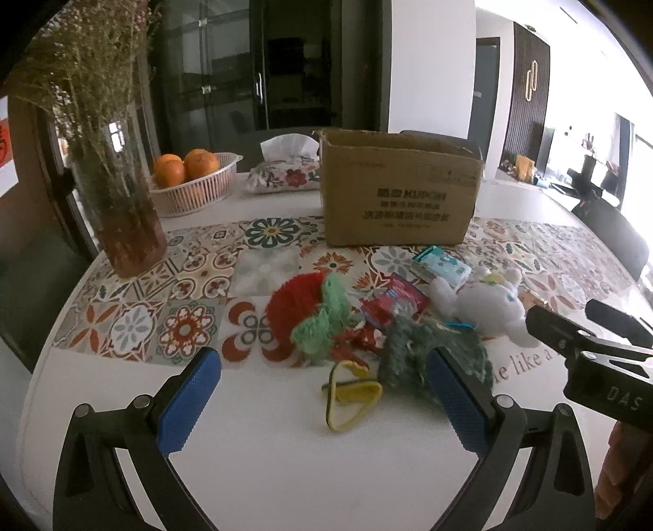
1. What is the Euclidean distance between point (298,92) and point (325,409)?
A: 1419.6 centimetres B: 170.5 centimetres C: 345.6 centimetres D: 700.4 centimetres
B
2. How much farther into the scene does point (298,92) lie than point (145,201)?
A: 96.9 centimetres B: 305.9 centimetres C: 172.2 centimetres
A
3. What's the distance from my viewpoint to point (278,195)?
A: 102.7 centimetres B: 51.4 centimetres
B
4. which one is more distant point (157,400) or point (371,278)
A: point (157,400) B: point (371,278)
B
5. How far is point (432,167) from where the picture was taken?
A: 28.0 centimetres B: 19.3 centimetres
A
